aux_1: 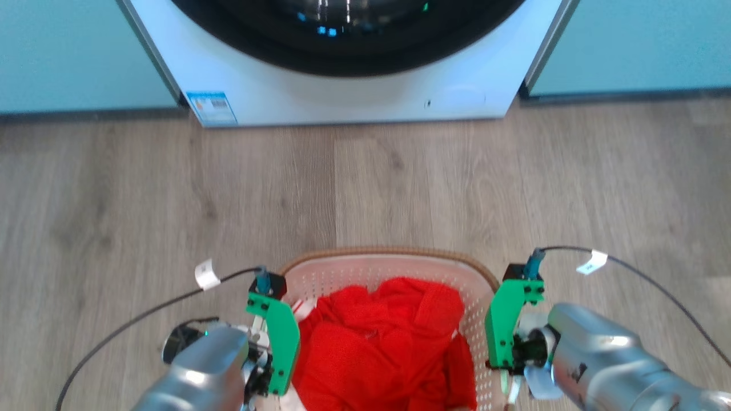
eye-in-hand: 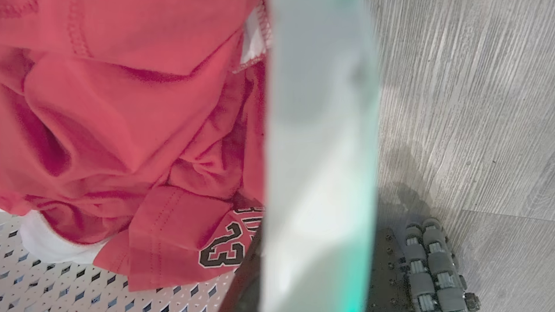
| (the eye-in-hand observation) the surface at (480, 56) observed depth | 288 mm |
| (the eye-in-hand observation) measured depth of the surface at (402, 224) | 387 mm |
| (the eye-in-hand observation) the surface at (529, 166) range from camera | 316 mm |
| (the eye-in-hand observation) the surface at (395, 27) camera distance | 299 mm |
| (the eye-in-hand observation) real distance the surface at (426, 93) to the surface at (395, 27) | 78 mm |
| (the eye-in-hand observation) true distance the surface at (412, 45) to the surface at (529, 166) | 197 mm |
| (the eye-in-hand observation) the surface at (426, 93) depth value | 314 mm |
